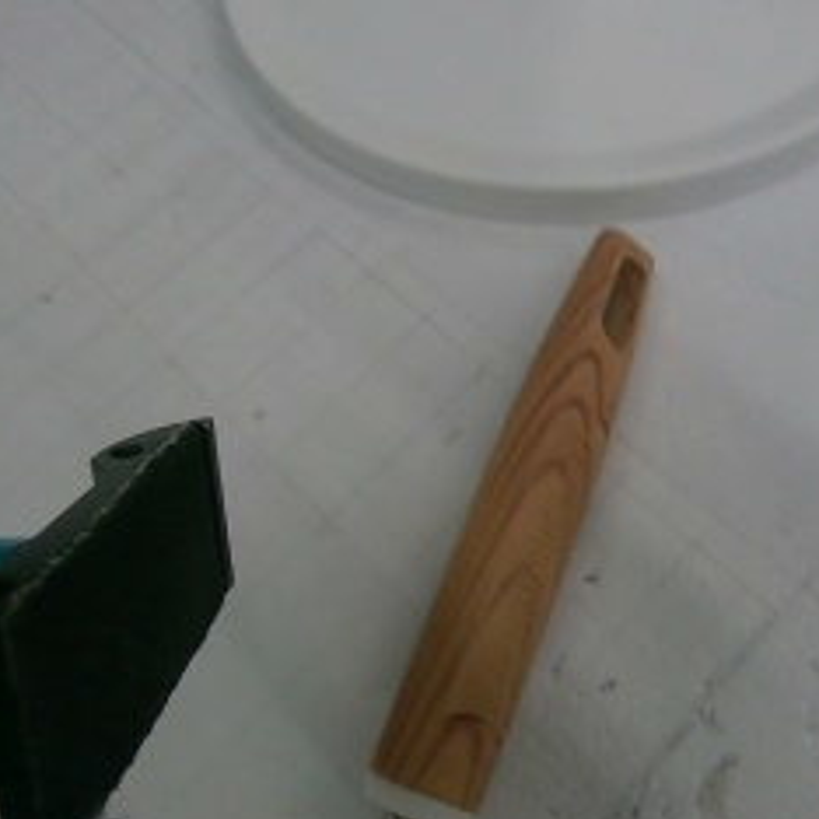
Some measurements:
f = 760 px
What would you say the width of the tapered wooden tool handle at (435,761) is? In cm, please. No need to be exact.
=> I'd put it at 2 cm.
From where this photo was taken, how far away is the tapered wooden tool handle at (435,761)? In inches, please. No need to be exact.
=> Maybe 5 in.
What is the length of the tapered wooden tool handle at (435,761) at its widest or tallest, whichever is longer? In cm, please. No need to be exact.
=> I'd say 11 cm.
